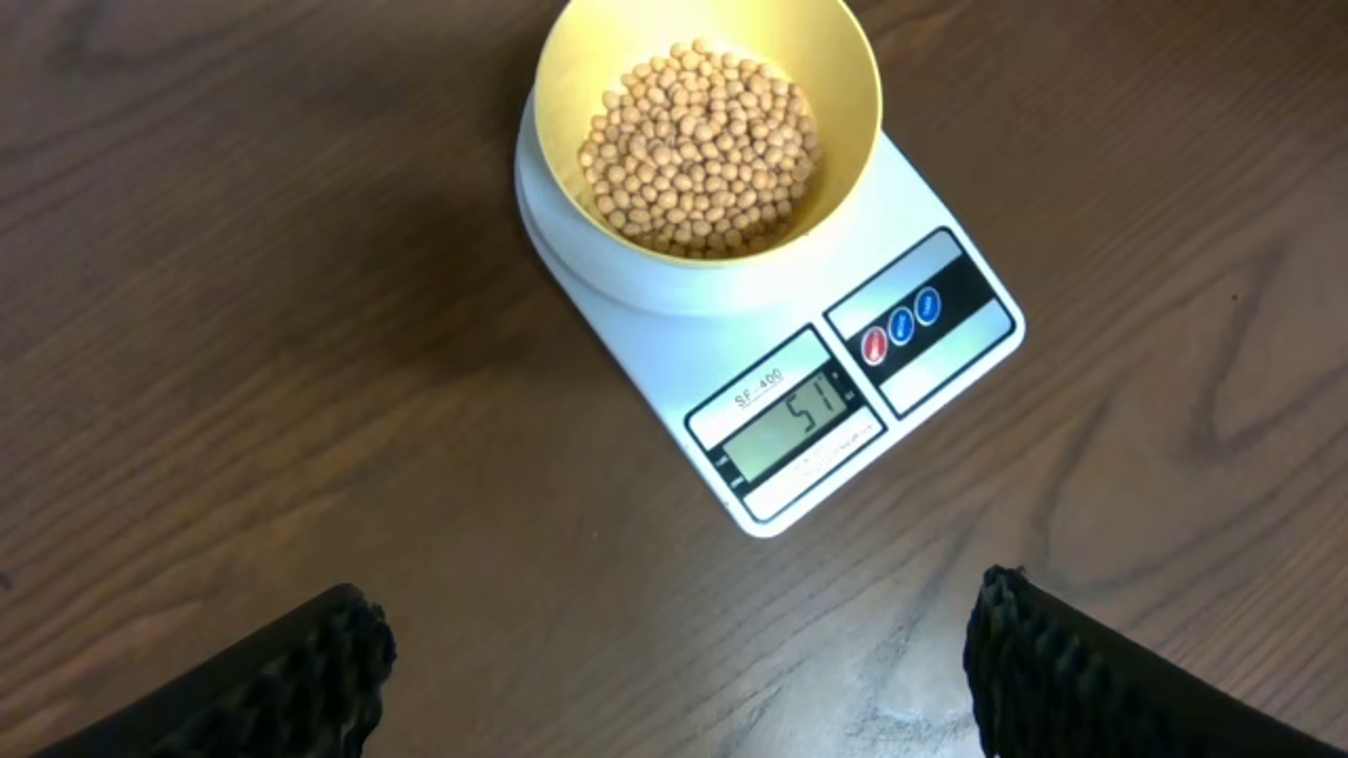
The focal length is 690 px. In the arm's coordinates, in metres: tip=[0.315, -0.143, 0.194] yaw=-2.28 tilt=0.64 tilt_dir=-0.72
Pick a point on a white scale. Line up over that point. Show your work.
White scale: at (788, 388)
Spot straight below the gripper: (672, 544)
Offset right in the picture ~ 0.047 m
Offset up in the picture ~ 0.064 m
Picture right, in the arm's axes = (cos(yaw), sin(yaw)) = (cos(-2.28), sin(-2.28)) = (-0.651, -0.759)
Picture up, in the arm's axes = (-sin(yaw), cos(yaw)) = (0.759, -0.651)
Move = offset right * picture right + offset up * picture up = 0.047 * (-0.651, -0.759) + 0.064 * (0.759, -0.651) = (0.018, -0.077) m
Goal = tip + move = (0.315, -0.143) + (0.018, -0.077) = (0.333, -0.220) m
Length of the move = sqrt(0.018**2 + (-0.077)**2) = 0.079 m
Lined up already (within 0.02 m)? 0.079 >= 0.02, so no
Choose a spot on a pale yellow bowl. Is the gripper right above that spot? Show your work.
Pale yellow bowl: at (803, 34)
Spot straight below the gripper: (672, 544)
Offset right in the picture ~ 0.048 m
Offset up in the picture ~ 0.197 m
Picture right, in the arm's axes = (cos(yaw), sin(yaw)) = (cos(-2.28), sin(-2.28)) = (-0.651, -0.759)
Picture up, in the arm's axes = (-sin(yaw), cos(yaw)) = (0.759, -0.651)
Move = offset right * picture right + offset up * picture up = 0.048 * (-0.651, -0.759) + 0.197 * (0.759, -0.651) = (0.118, -0.165) m
Goal = tip + move = (0.315, -0.143) + (0.118, -0.165) = (0.433, -0.308) m
Length of the move = sqrt(0.118**2 + (-0.165)**2) = 0.203 m
Lined up (within 0.02 m)? 0.203 >= 0.02, so no
